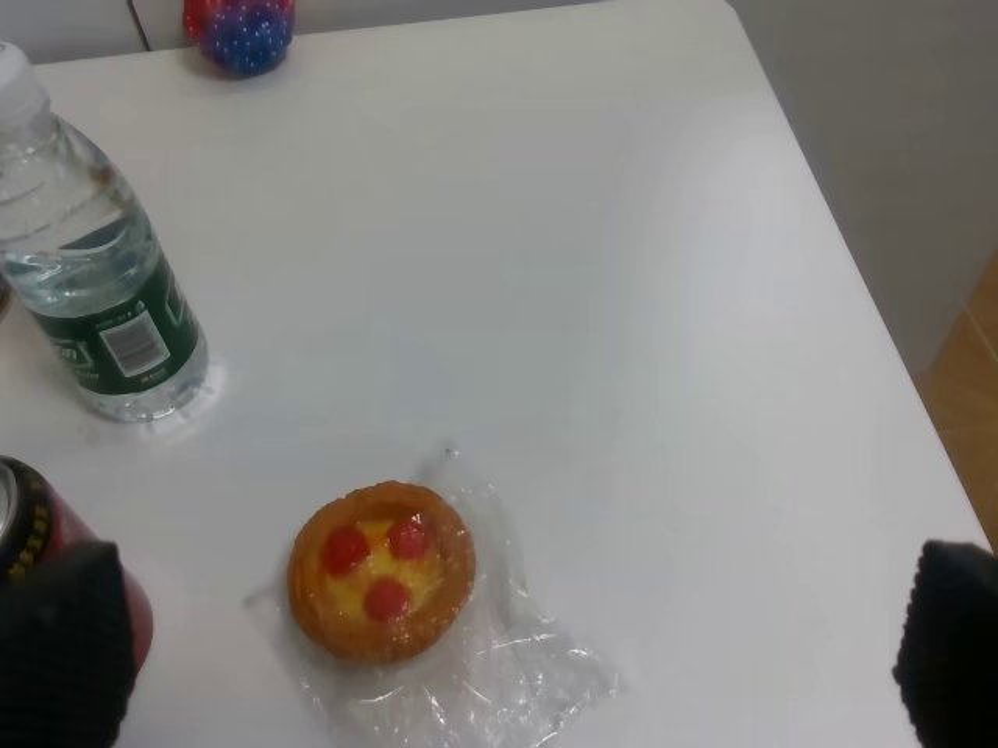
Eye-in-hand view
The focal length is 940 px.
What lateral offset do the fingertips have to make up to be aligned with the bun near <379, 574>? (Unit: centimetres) Left by 5.0 centimeters
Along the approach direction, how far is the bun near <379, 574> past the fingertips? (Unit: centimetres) 21.5 centimeters
